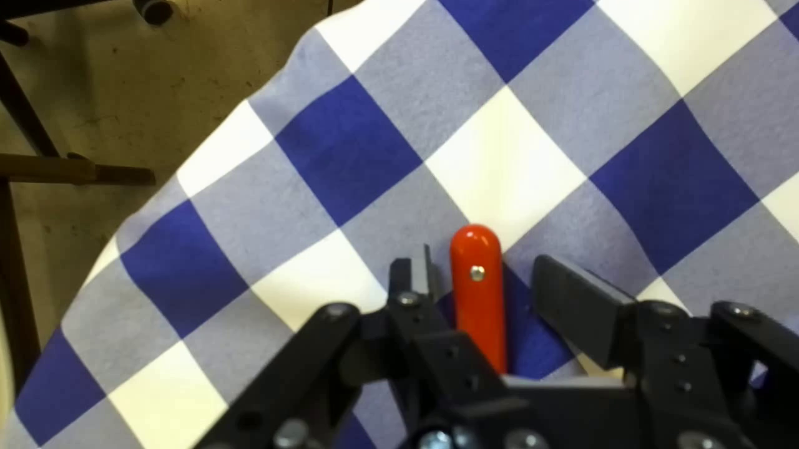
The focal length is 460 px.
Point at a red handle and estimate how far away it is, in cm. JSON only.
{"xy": [475, 250], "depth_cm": 15.2}
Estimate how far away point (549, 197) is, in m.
0.160
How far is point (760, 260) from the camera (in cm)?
15.1
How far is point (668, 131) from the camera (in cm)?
15.4
